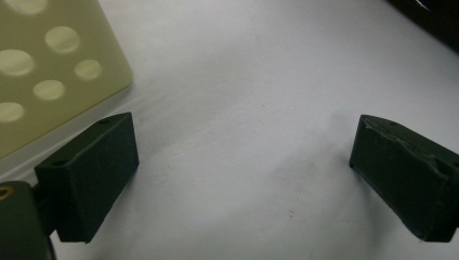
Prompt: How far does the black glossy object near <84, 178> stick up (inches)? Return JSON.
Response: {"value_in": 1.3}

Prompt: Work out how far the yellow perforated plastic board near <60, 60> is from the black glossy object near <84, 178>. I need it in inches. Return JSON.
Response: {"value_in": 1.7}

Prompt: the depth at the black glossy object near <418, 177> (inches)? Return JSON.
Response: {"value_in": 2.6}

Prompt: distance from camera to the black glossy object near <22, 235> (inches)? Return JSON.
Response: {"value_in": 2.0}

